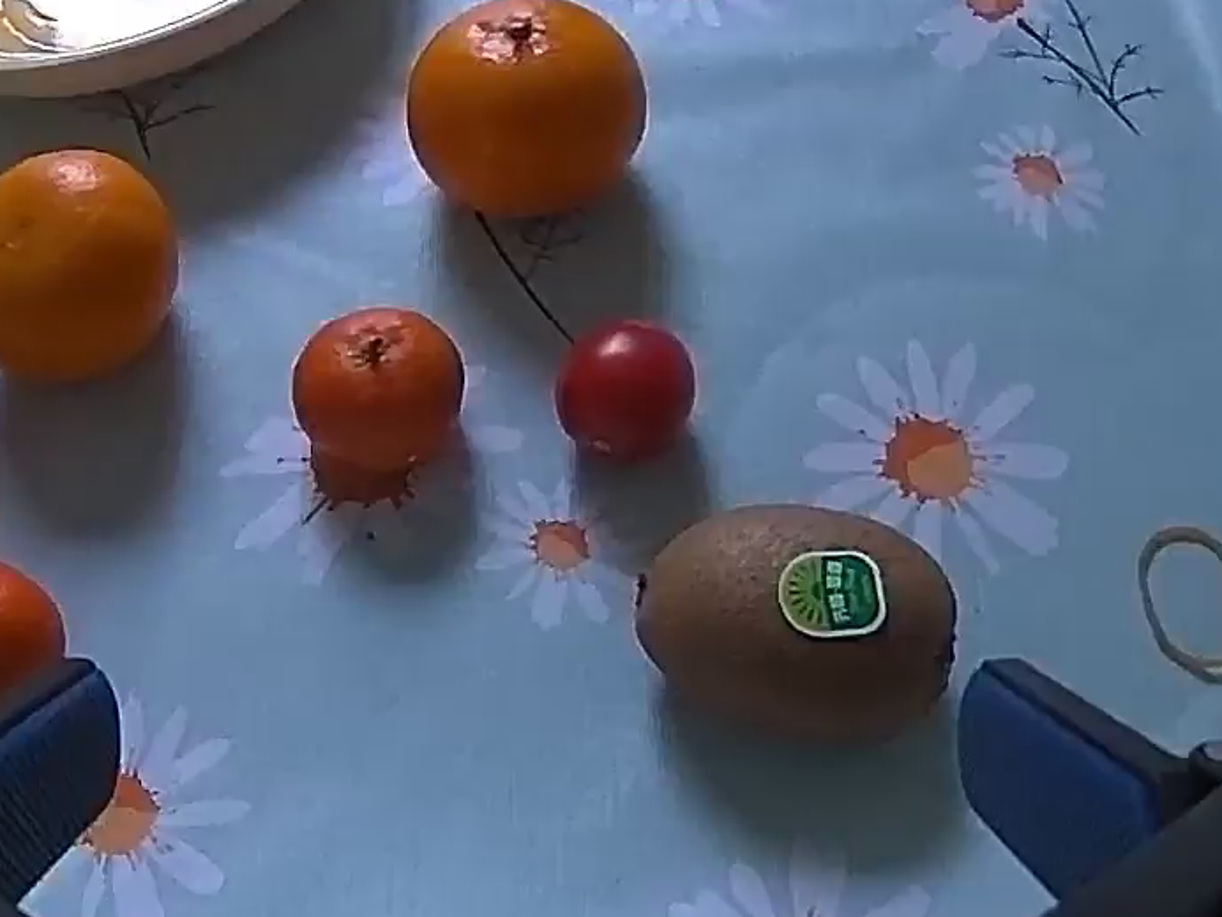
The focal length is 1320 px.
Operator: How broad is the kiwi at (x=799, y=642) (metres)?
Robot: 0.047 m
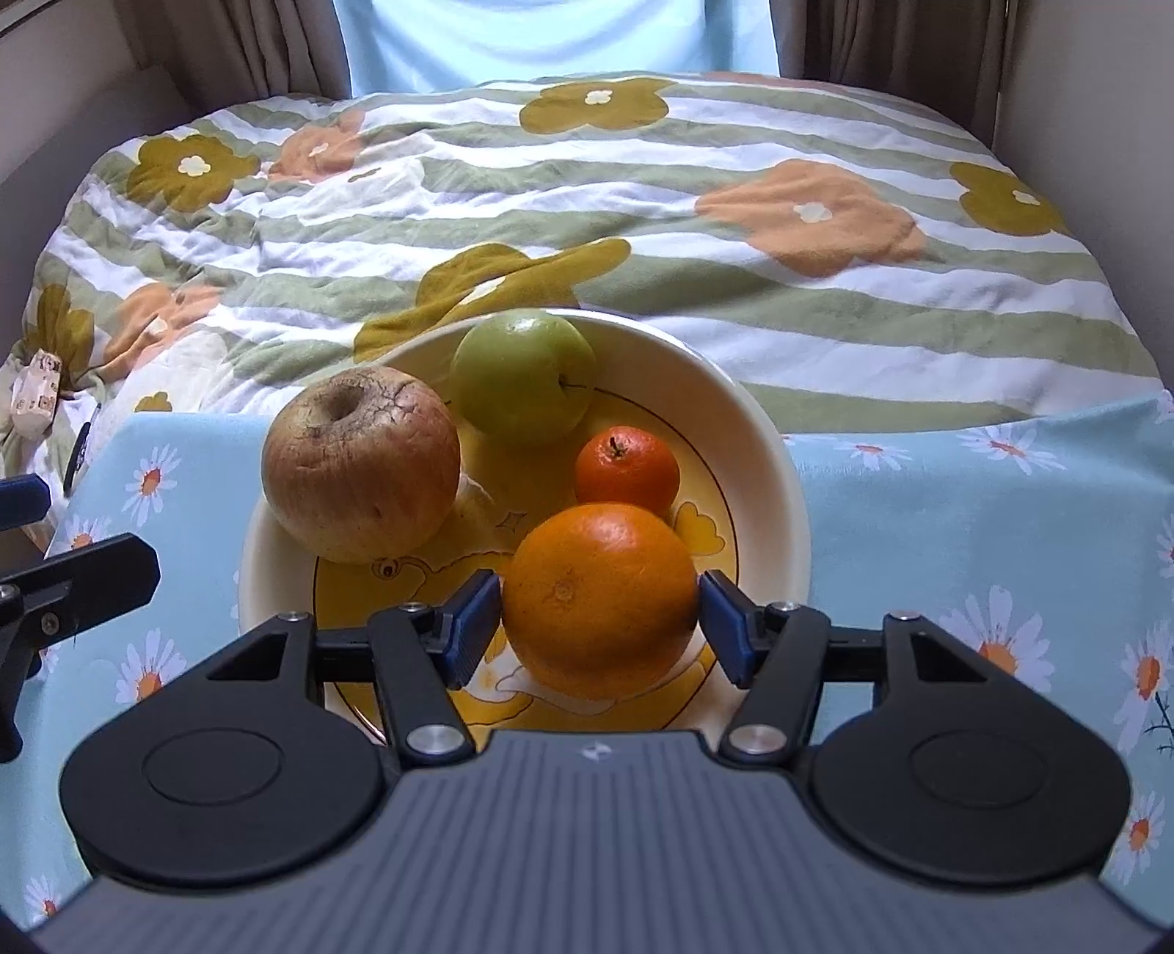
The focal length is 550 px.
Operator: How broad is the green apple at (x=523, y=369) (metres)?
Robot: 0.055 m
